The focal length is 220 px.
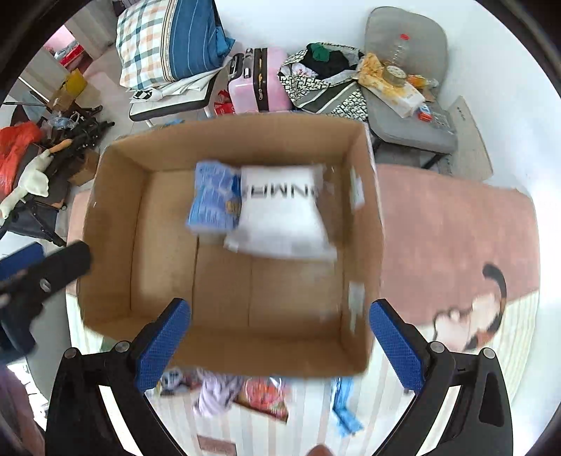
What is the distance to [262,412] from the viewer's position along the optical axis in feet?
0.757

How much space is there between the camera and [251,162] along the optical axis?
0.288 m

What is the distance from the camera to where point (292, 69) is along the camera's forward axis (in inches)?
25.27

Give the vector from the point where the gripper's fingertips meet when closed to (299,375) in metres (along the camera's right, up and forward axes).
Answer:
(0.018, -0.082, 0.030)

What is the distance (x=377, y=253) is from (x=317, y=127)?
0.473ft

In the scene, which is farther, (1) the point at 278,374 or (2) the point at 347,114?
(2) the point at 347,114

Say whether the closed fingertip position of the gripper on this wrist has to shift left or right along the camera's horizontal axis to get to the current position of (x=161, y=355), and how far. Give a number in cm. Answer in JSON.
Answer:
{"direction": "left", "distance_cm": 5.0}

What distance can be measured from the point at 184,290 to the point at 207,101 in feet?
2.587

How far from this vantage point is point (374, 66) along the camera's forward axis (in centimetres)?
57.1

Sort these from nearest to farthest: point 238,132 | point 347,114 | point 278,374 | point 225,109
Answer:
point 278,374
point 238,132
point 347,114
point 225,109

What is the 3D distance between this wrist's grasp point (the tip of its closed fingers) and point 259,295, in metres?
0.152

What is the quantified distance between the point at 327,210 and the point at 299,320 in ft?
0.488

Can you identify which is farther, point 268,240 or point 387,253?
point 387,253

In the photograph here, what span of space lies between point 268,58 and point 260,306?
86.8cm

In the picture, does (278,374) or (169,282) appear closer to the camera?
(278,374)

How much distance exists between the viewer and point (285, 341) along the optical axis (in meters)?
0.252

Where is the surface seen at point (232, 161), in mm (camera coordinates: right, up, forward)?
(-64, 107, 286)

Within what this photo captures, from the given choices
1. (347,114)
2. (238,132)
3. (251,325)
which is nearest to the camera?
(238,132)

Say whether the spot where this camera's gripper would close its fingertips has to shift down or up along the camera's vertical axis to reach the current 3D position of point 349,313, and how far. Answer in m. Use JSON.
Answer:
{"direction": "down", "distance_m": 0.050}

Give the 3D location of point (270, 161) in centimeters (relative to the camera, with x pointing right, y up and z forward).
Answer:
(-1.1, 10.4, 28.4)

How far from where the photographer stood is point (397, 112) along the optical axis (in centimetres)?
61.6

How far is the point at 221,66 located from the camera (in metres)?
0.654

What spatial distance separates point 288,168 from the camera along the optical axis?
24.4 centimetres

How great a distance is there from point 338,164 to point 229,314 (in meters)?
0.252

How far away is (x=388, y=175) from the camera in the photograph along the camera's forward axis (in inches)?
11.69

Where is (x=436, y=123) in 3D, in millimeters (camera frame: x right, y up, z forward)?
(634, 459, 605)

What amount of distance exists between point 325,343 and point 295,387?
91mm
